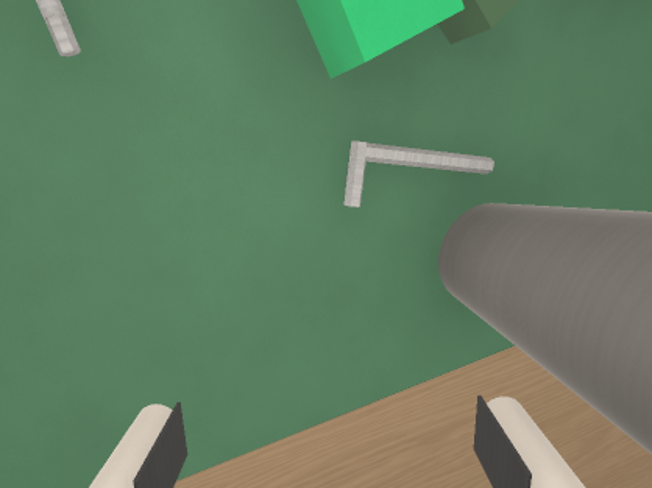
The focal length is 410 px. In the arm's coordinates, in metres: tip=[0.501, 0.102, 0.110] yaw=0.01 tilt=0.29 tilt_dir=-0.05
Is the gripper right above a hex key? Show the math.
Hex key: pixel (404, 158)
Where the gripper would land: (283, 329)
Gap right in the image ≈ 0.053 m
Gap up in the image ≈ 0.070 m
Image right, in the arm's axes = (cos(yaw), sin(yaw)) = (cos(0.01), sin(0.01)) = (1.000, 0.010)
Image up, in the arm's axes = (-sin(yaw), cos(yaw)) = (-0.010, 1.000)
Move = gap right · image right + gap up · image up = 0.053 · (1.000, 0.010) + 0.070 · (-0.010, 1.000) = (0.052, 0.071) m
Target = tip + move = (0.501, 0.102) + (0.052, 0.071) = (0.553, 0.173) m
Distance to move = √(0.052² + 0.071²) = 0.088 m
Lined up (within 0.02 m)? 0.088 ≥ 0.02, so no
